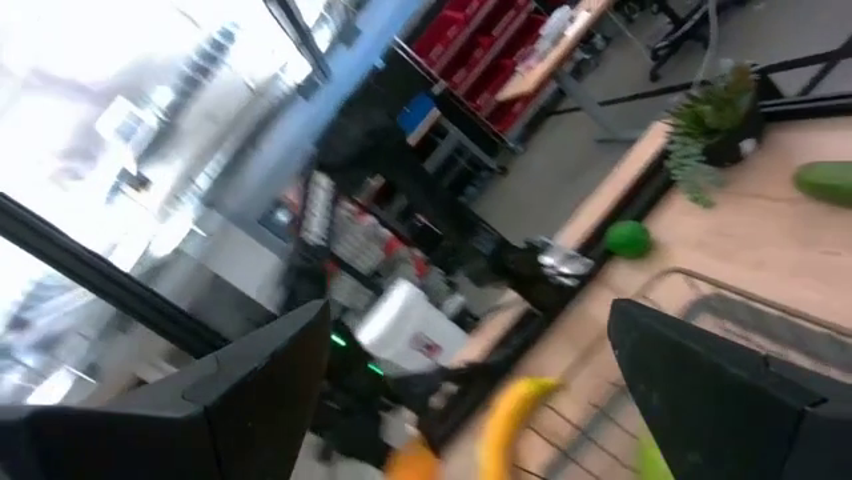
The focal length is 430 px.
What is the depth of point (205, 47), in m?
3.45
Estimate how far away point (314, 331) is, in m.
0.09
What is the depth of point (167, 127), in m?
3.67
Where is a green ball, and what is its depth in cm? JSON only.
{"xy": [629, 235], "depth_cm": 58.4}
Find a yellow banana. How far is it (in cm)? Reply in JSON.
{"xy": [525, 394], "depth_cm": 56.3}
